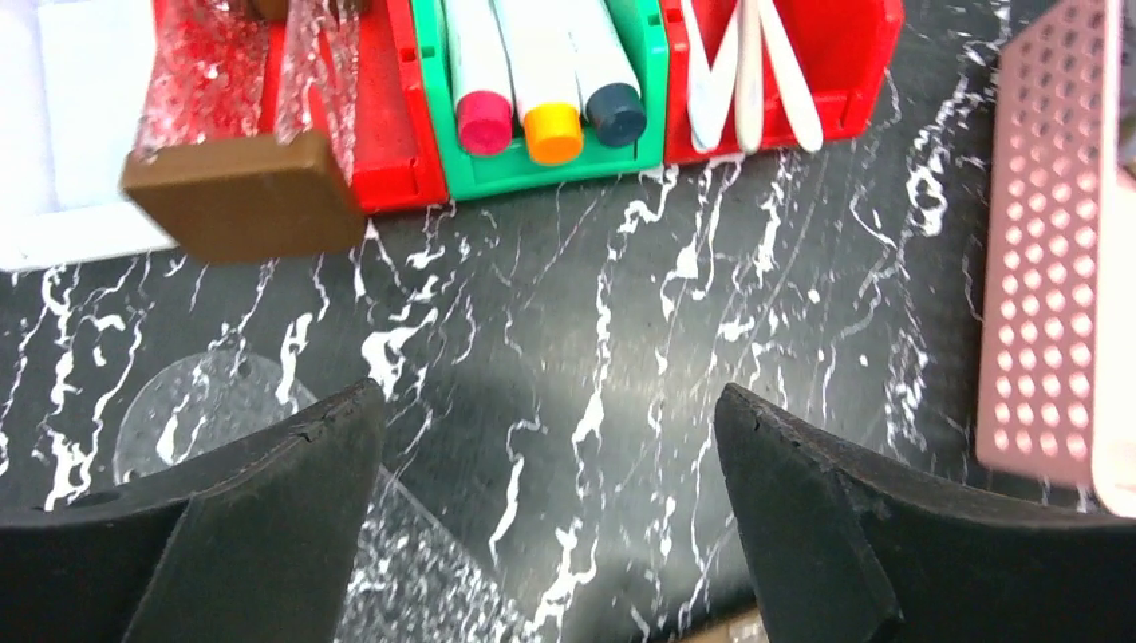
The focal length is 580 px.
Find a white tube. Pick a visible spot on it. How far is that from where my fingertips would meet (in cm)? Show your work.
Where the fingertips would meet: pixel (548, 396), depth ≈ 14.9 cm
White tube: pixel (537, 43), depth ≈ 29.2 cm
Forward = object depth - fingertip depth = 29.2 - 14.9 = 14.3 cm
Right of the fingertips ≈ -0.8 cm
Down from the fingertips ≈ -16.1 cm
Total distance = sqrt(forward^2 + right^2 + down^2) = sqrt(14.3^2 + (-0.8)^2 + (-16.1)^2) = 21.5 cm
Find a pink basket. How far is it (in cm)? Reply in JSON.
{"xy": [1054, 342], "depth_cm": 29.1}
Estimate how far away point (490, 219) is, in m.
0.348
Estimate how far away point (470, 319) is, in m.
0.341
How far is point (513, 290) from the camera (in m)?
0.344
